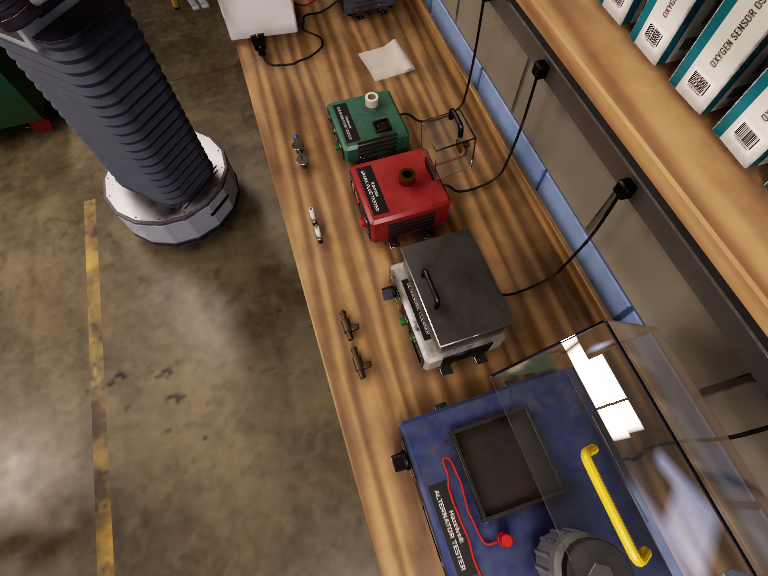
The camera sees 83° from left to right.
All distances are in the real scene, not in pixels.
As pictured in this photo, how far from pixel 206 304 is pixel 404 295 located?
1.379 meters

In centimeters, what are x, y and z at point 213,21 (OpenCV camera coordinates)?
(-117.6, -183.8, 297.1)

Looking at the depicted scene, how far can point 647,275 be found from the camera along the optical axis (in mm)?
869

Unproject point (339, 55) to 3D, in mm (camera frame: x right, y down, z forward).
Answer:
(-155, -812, 1505)

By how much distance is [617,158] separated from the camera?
0.813 meters

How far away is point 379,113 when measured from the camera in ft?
4.231

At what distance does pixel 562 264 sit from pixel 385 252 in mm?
464

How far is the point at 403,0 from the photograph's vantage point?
1.635 metres

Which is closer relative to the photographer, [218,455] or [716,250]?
[716,250]

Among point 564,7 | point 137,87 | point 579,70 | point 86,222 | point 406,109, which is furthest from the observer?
point 86,222

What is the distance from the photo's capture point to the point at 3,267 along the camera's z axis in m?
2.155

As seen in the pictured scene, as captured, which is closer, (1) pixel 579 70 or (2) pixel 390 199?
(1) pixel 579 70

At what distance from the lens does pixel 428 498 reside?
0.819 m

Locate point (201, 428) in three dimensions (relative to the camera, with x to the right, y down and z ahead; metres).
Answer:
(-0.770, 0.593, 1.818)

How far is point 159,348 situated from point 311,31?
1485mm

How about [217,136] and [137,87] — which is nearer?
[137,87]

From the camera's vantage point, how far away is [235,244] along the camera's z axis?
2204 millimetres

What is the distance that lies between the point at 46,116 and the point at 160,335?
5.227 ft

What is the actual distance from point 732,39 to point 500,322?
578mm

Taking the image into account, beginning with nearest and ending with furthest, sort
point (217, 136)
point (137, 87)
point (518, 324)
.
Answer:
point (518, 324), point (137, 87), point (217, 136)

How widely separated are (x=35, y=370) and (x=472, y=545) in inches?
81.49

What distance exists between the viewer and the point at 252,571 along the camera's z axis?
5.246ft

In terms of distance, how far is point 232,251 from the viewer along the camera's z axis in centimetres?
218.6
